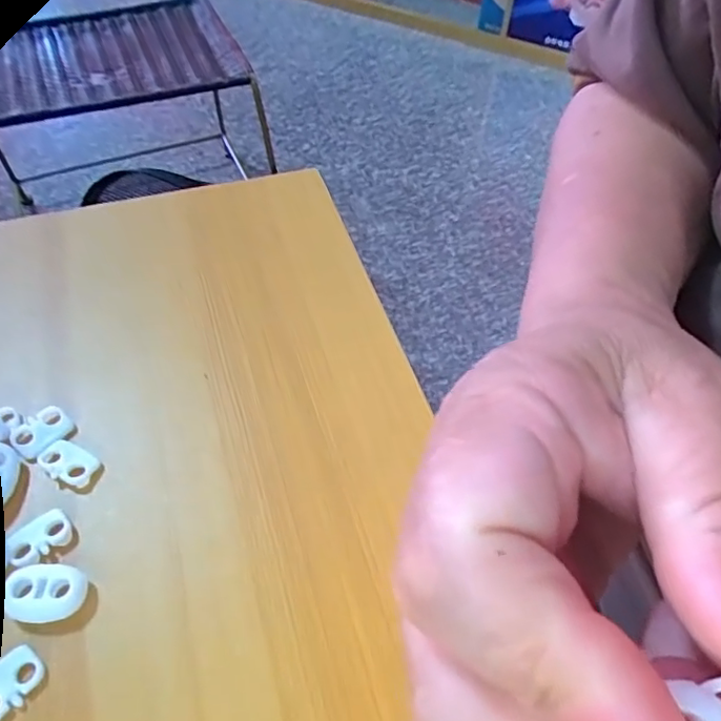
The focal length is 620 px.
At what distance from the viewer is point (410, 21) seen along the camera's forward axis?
5.457 feet

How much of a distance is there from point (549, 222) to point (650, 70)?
69mm

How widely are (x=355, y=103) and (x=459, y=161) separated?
316 millimetres

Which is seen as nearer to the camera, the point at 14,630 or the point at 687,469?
the point at 687,469

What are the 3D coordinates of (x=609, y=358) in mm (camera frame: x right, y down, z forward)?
(48, 0, 119)

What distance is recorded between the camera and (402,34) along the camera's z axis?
161.3 cm

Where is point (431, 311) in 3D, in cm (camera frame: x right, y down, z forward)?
(11.2, -7.7, 97.3)

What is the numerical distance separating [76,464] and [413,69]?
4.861 feet

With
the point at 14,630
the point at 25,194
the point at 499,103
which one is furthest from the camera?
the point at 499,103

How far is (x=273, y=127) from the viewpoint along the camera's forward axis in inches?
52.07

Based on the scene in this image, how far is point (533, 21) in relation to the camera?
142.3 cm

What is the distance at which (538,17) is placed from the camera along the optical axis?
1416 millimetres

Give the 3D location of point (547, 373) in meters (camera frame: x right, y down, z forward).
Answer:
(0.033, 0.002, 0.110)

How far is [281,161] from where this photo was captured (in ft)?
4.049

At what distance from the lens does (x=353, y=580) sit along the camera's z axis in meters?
0.185

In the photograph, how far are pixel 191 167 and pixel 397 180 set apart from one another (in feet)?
1.362

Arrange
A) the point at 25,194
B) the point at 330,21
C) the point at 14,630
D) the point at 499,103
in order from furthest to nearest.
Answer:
1. the point at 330,21
2. the point at 499,103
3. the point at 25,194
4. the point at 14,630

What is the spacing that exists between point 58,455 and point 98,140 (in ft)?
4.283

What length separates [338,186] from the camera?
1.193 metres

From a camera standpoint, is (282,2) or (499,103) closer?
(499,103)

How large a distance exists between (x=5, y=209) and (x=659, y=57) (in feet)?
3.930

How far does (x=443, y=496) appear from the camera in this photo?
0.291 feet

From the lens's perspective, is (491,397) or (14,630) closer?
(491,397)
